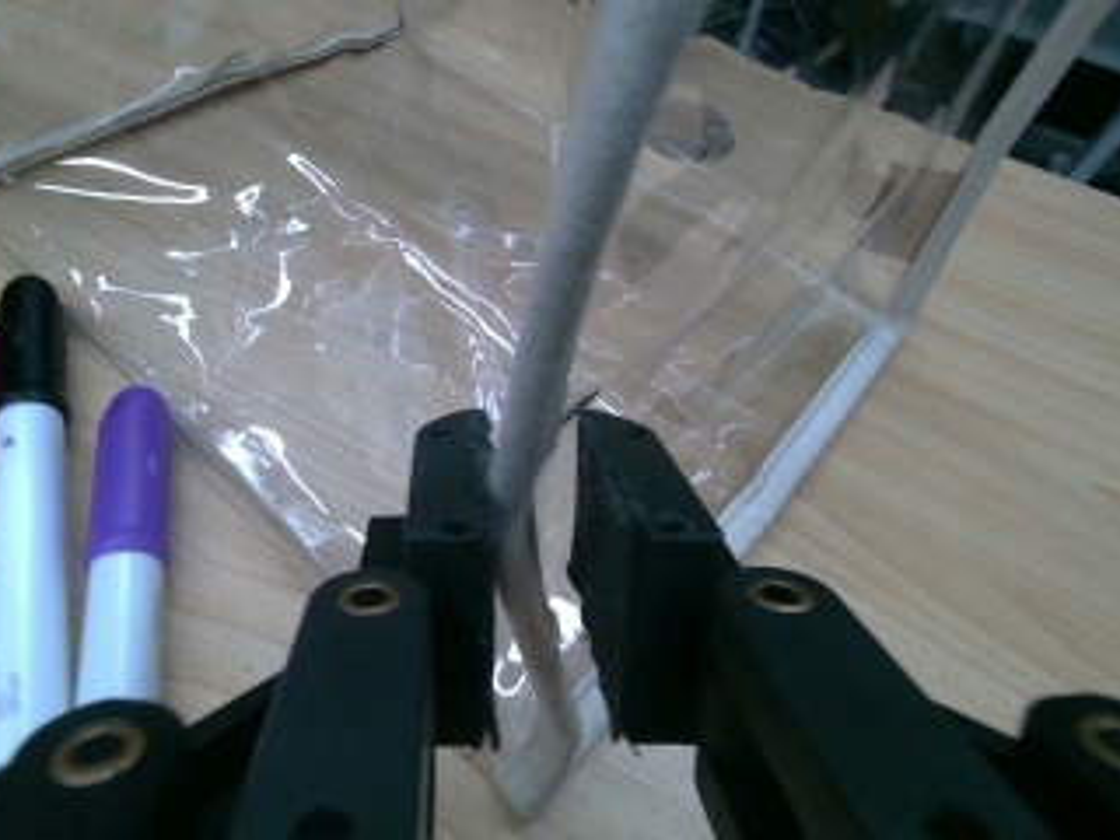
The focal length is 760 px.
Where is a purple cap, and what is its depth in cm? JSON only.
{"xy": [127, 516], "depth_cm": 15.8}
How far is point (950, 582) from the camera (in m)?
0.19
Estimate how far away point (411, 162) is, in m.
0.28
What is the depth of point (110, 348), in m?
0.20
